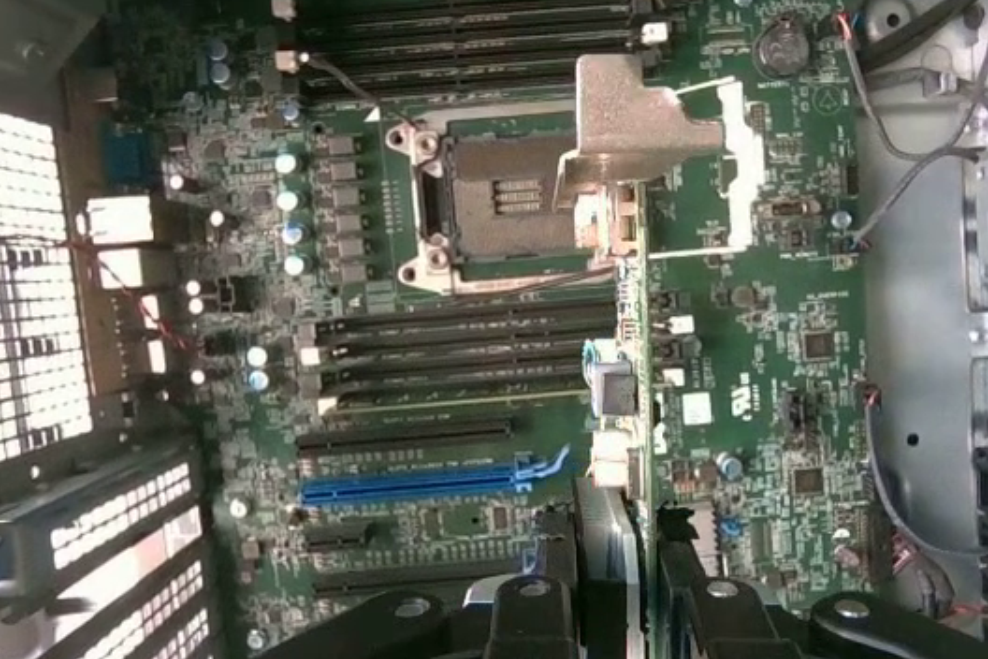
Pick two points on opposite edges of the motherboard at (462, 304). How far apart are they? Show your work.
True size ≈ 28.8 cm
Endpoints: (171, 329), (859, 272)
Size in the image = √((859 - 171)² + (329 - 272)²) = 690 px
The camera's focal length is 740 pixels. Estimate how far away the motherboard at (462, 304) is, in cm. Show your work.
Depth = focal length · true size / size in the image = 740 · 28.8 / 690 = 30.9 cm
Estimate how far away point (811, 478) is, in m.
0.316
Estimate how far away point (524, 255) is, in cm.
30.5
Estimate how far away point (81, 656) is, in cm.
22.5
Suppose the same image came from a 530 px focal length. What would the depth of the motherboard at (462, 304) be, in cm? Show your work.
Depth = focal length · true size / size in the image = 530 · 28.8 / 690 = 22.1 cm
